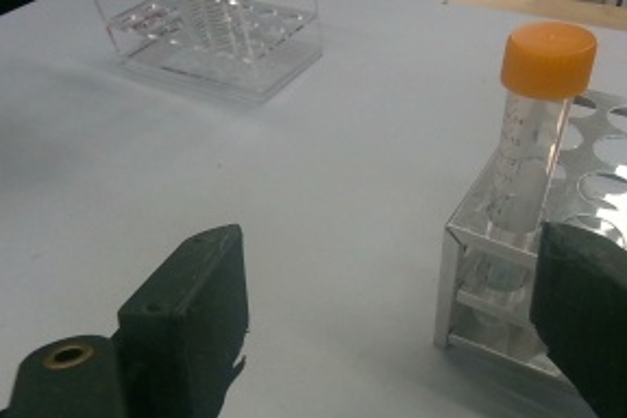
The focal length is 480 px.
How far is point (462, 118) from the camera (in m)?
0.32
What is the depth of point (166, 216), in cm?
26.8
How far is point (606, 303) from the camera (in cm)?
7.9
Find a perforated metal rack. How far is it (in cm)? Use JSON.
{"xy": [623, 133], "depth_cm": 17.4}
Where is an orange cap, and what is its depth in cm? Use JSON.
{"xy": [551, 48], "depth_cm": 11.0}
